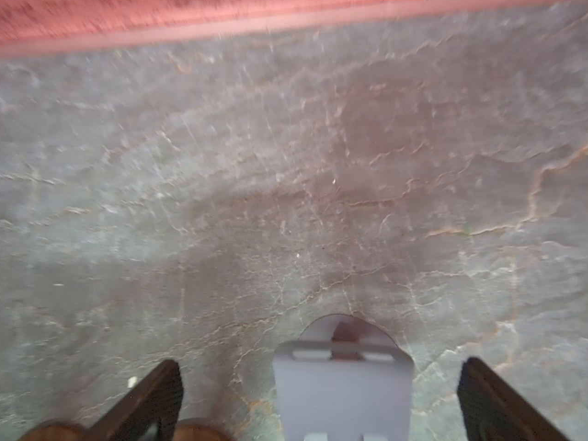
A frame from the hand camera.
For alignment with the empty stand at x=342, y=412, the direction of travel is right.
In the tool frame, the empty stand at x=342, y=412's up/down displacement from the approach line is 54mm down.
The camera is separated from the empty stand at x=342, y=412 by 140mm.
